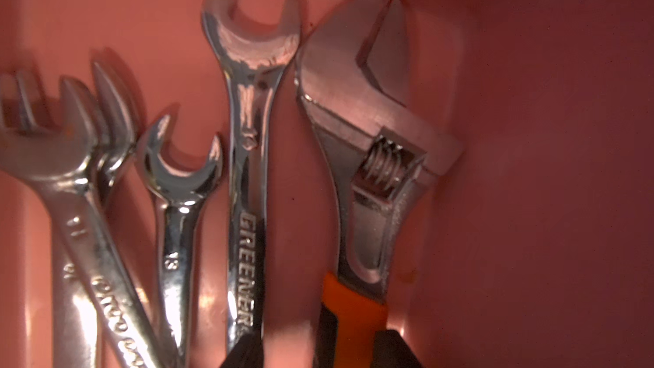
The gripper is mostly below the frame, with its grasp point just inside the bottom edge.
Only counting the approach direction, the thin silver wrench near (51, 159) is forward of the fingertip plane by 0.012 m.
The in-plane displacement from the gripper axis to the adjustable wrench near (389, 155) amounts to 0.024 m to the right and 0.056 m up.
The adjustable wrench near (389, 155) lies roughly 0.066 m from the fingertips.
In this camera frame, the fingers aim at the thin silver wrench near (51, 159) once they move up.
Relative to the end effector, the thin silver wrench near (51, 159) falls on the left.
